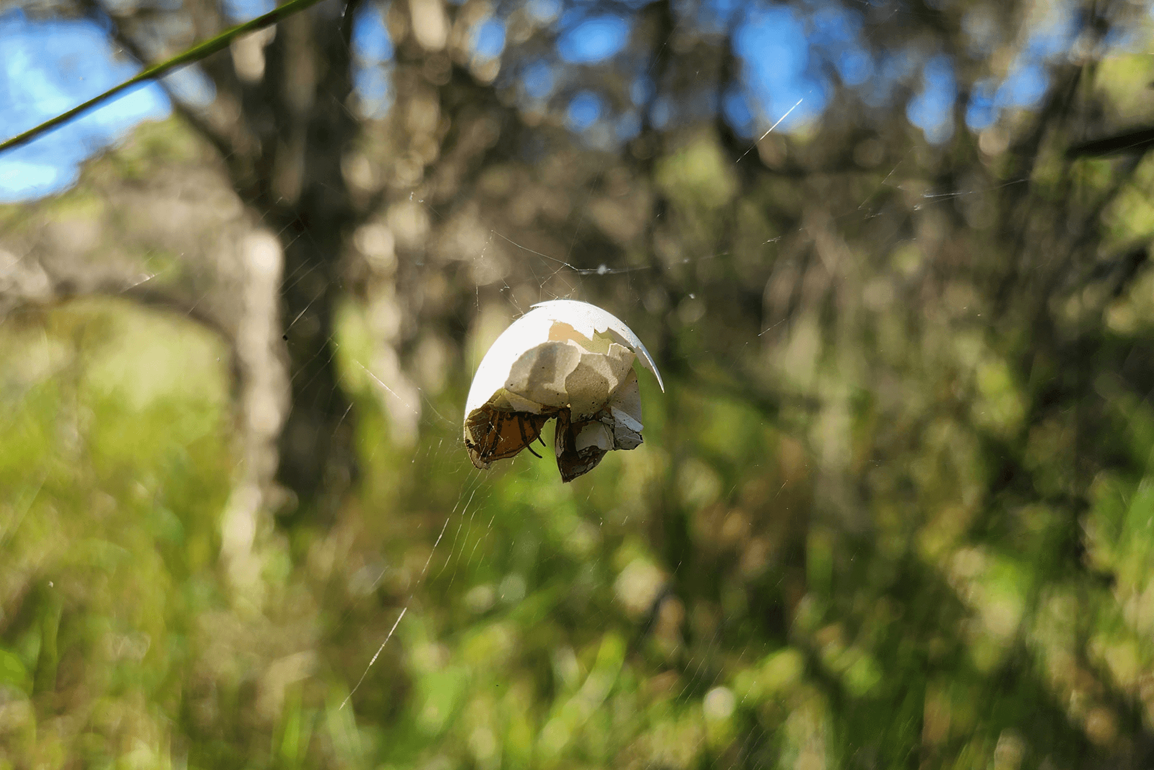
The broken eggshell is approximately 1.1 in in width.
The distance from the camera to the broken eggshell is 3.9 in.
